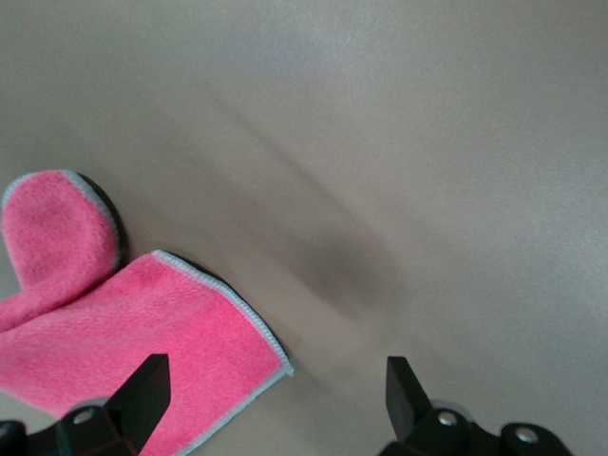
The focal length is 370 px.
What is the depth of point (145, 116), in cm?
20.2
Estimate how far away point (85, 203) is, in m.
0.209
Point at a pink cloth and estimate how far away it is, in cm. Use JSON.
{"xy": [60, 233], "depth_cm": 21.9}
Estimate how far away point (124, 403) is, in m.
0.113
